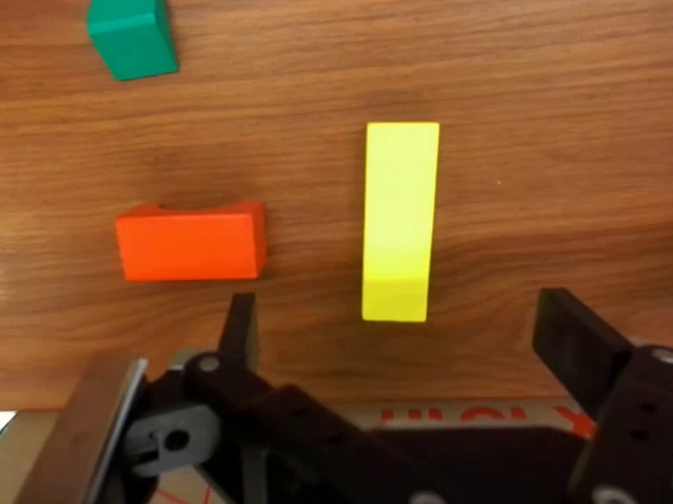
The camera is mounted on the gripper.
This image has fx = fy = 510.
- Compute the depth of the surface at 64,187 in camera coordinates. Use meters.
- 0.251 meters.
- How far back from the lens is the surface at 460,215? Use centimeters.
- 24.9 centimeters.
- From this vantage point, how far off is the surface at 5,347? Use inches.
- 11.0 inches.
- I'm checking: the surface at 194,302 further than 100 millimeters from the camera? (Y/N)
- Y.
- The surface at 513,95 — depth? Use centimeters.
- 23.1 centimeters.
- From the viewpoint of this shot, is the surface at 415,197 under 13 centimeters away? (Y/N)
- N.
